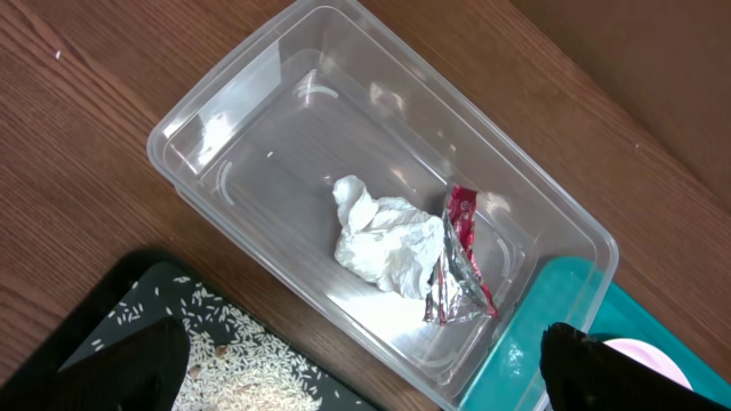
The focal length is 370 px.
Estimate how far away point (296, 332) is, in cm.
32.2
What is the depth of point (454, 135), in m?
0.324
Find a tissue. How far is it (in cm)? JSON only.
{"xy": [392, 234], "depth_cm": 31.6}
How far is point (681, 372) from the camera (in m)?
0.391
